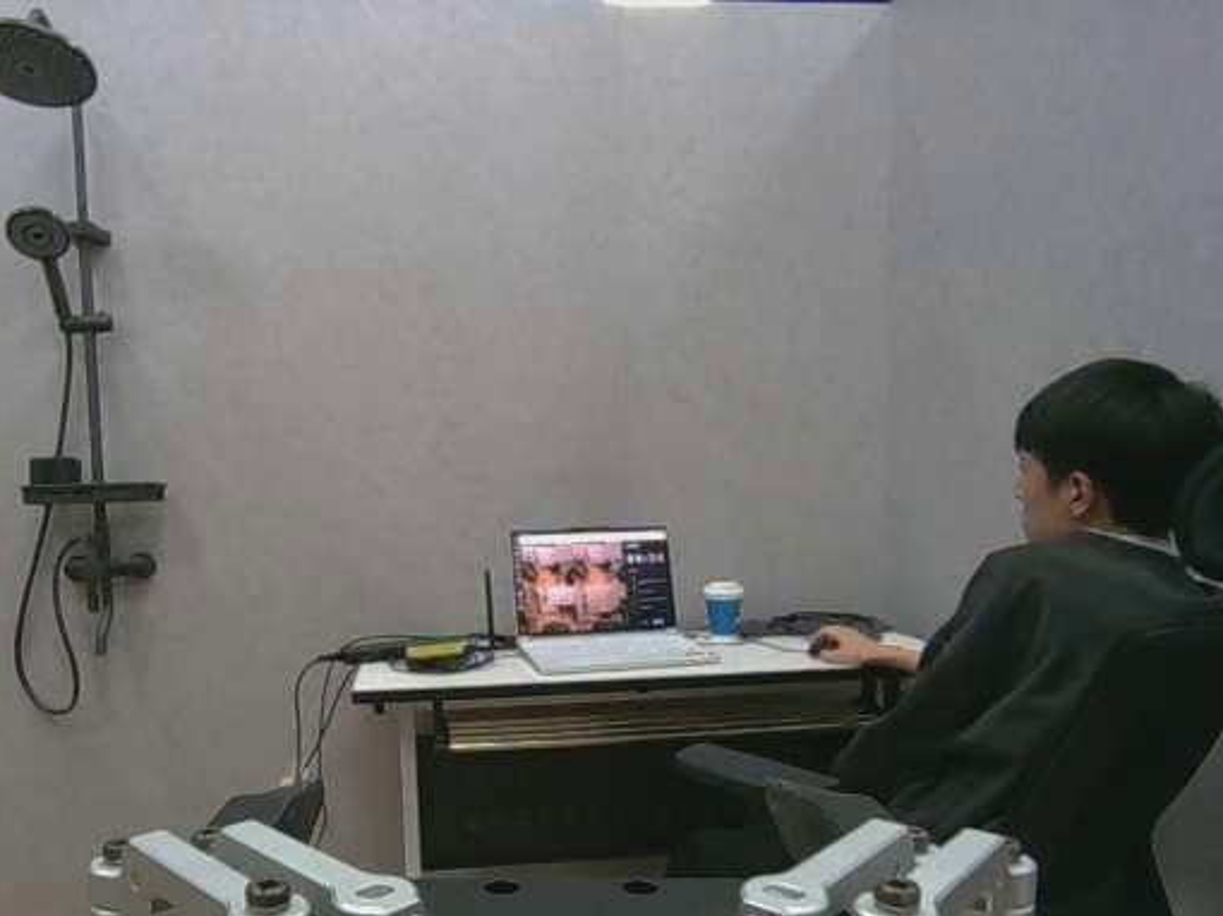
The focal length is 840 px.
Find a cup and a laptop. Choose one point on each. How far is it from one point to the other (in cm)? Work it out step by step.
Cup: pixel (723, 598), depth ≈ 176.4 cm
Laptop: pixel (595, 586), depth ≈ 173.8 cm
Gap in the image plane ≈ 27.3 cm
Depth gap = 176.4 - 173.8 = 2.6 cm
Total distance = √(gap in the image plane² + depth gap²) = √(27.3² + 2.6²) = 27.4 cm
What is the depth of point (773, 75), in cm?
190.6
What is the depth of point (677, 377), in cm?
192.7
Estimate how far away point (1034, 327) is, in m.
1.507
